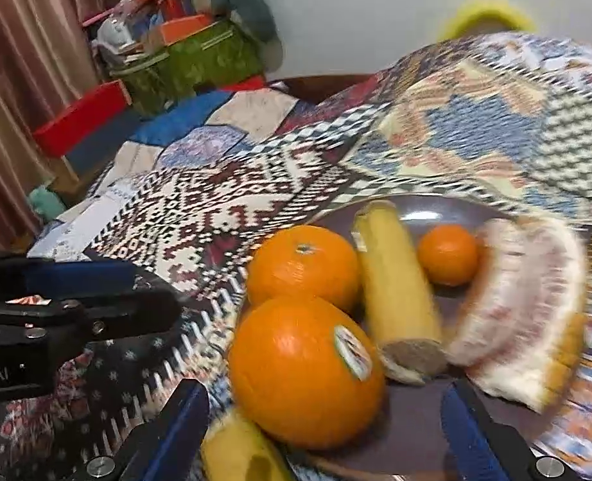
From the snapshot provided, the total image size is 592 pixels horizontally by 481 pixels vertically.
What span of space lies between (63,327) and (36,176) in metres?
1.819

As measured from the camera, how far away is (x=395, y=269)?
0.652ft

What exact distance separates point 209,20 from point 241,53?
21.1cm

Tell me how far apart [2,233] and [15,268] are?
175.7 cm

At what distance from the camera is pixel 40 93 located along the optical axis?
1423 mm

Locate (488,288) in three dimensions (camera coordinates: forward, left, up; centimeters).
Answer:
(16.9, -9.0, -2.1)

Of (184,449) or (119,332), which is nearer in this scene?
(184,449)

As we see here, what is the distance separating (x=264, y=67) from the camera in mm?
1733

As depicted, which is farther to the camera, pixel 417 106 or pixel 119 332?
pixel 417 106

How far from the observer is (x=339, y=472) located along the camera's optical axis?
145 mm

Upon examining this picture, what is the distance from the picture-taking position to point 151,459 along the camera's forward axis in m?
0.073

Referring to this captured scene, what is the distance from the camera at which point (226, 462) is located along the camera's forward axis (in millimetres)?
147

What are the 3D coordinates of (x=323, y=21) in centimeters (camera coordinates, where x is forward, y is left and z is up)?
(142.3, -9.6, 88.5)

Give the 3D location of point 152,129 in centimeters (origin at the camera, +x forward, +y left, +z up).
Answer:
(97.5, 37.8, 29.9)

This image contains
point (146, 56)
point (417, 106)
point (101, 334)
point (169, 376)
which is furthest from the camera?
point (146, 56)

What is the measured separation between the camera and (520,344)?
16.0cm

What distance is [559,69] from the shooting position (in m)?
0.400

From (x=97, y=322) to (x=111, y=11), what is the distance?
2042 millimetres

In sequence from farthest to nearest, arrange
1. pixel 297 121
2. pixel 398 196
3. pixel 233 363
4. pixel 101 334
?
pixel 297 121, pixel 398 196, pixel 233 363, pixel 101 334

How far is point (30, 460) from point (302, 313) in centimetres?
20.9

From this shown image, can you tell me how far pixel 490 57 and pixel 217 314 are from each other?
1.498 feet

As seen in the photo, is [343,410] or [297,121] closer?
[343,410]

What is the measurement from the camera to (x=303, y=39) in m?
1.531
